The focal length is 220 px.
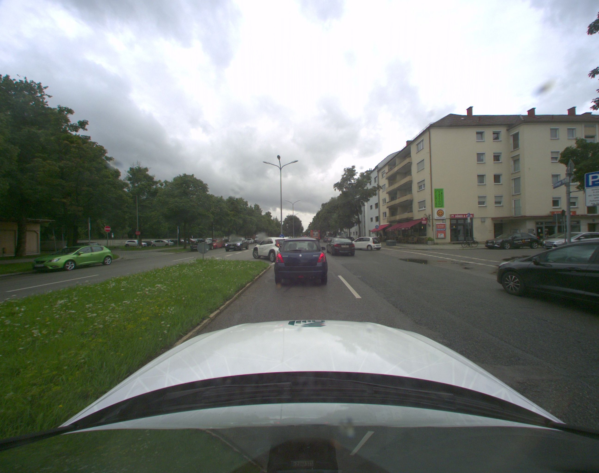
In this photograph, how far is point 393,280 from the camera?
7.57 m

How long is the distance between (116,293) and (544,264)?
10.0m

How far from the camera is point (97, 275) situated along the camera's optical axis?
33.8ft

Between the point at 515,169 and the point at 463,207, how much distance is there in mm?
7914

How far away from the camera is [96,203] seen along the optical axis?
17.3 metres

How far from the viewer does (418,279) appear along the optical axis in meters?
7.78

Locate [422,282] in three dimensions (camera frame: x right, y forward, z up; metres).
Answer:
(3.88, 7.32, -1.52)

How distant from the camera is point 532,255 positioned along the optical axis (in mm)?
5434

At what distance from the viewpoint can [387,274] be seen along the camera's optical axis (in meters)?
9.01

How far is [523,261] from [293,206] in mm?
51993

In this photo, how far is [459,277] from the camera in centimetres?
811

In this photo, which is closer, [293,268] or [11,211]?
[293,268]

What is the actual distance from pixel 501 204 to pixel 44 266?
42849 millimetres

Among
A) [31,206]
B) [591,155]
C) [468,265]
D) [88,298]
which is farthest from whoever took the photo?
[31,206]

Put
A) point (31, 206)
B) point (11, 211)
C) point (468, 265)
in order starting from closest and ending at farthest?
1. point (468, 265)
2. point (11, 211)
3. point (31, 206)

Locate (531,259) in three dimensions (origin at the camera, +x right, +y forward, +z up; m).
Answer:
(5.36, 5.28, -0.55)

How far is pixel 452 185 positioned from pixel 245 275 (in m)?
30.2

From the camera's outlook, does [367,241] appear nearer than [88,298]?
No

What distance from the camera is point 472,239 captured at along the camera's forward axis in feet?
75.9

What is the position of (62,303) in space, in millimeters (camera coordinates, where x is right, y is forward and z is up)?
(-4933, 4575, -1379)

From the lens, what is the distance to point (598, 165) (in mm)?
11535

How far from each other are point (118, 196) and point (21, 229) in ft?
53.1

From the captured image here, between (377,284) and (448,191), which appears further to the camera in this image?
(448,191)
